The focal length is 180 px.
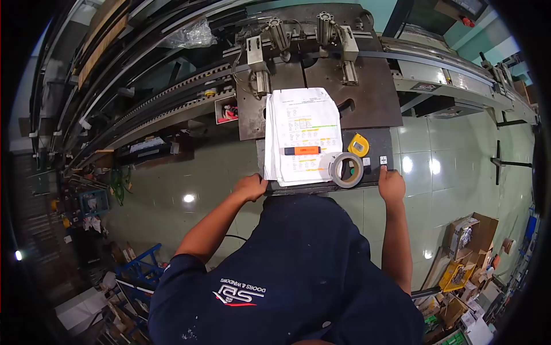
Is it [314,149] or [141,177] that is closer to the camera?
[314,149]

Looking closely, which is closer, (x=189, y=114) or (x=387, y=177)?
(x=387, y=177)

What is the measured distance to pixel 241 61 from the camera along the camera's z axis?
1.954 ft

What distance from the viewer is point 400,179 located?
17.75 inches

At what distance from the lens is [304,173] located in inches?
22.09

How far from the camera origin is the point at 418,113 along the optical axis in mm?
950

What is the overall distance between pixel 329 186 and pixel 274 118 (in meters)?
0.297

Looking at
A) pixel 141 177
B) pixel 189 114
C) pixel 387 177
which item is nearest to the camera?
pixel 387 177

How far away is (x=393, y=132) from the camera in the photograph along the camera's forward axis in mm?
1304

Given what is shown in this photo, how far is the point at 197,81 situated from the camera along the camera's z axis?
636 millimetres

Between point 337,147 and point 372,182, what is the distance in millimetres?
181

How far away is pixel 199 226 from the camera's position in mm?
408

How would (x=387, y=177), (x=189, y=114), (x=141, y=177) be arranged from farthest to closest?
(x=141, y=177) > (x=189, y=114) > (x=387, y=177)

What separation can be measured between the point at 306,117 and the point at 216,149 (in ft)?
4.178

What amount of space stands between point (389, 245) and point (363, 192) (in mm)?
1109

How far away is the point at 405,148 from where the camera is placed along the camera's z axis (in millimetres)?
1309

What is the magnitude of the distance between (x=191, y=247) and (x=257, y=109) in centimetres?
48.0

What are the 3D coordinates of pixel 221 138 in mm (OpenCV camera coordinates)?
(-509, -330, 1572)

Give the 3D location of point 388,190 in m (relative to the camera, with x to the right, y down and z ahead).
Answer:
(0.330, 0.048, 0.446)

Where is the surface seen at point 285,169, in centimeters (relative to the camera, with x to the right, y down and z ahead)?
(2.7, -1.2, 56.5)

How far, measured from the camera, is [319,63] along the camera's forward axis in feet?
1.755

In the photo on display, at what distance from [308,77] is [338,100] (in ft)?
0.436
